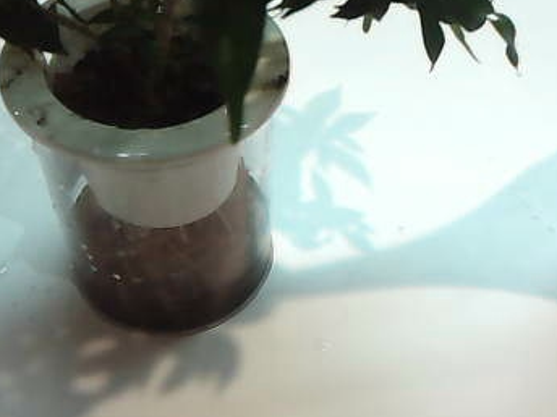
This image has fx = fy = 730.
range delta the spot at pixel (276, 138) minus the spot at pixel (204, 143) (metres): 0.191
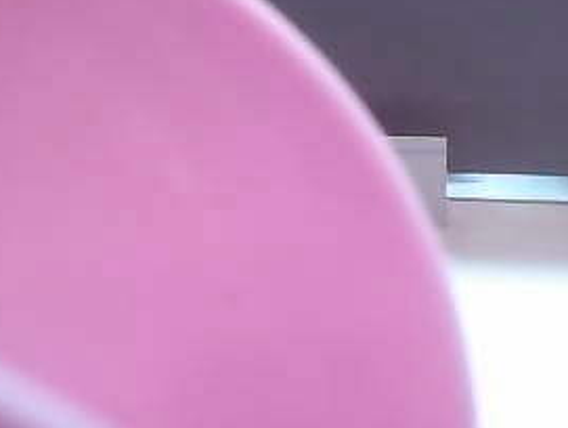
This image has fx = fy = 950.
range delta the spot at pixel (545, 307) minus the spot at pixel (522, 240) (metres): -0.072
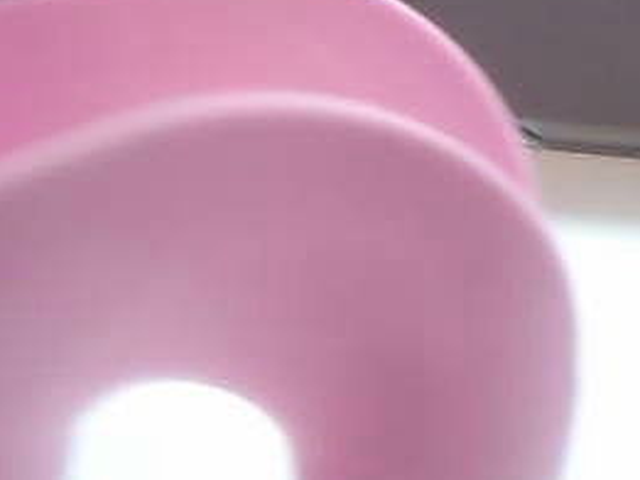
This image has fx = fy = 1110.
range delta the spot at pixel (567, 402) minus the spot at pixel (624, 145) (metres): -0.251
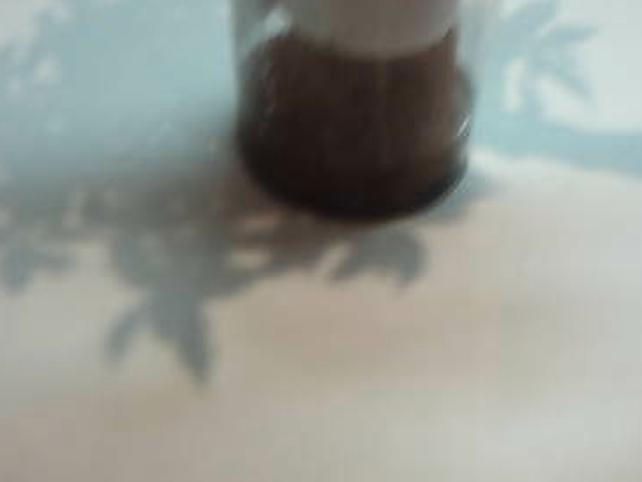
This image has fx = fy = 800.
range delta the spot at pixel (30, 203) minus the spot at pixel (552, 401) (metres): 0.053
